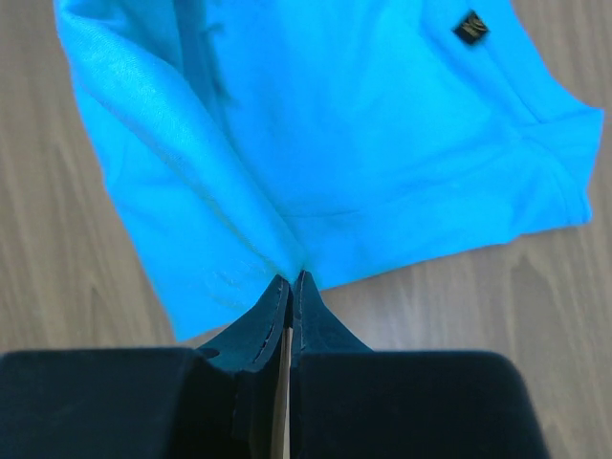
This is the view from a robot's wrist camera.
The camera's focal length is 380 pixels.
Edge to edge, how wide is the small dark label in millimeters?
15

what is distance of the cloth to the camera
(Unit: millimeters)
230

